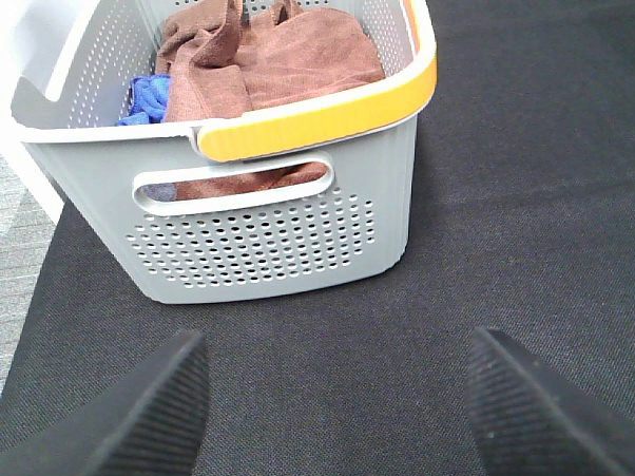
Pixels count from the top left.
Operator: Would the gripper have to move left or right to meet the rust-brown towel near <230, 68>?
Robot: left
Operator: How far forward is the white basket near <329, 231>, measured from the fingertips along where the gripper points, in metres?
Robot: 0.250
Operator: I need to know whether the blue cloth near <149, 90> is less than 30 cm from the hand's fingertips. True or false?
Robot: false
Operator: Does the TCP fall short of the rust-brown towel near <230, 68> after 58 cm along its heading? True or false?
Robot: false
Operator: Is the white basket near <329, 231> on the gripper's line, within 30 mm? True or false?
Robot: false
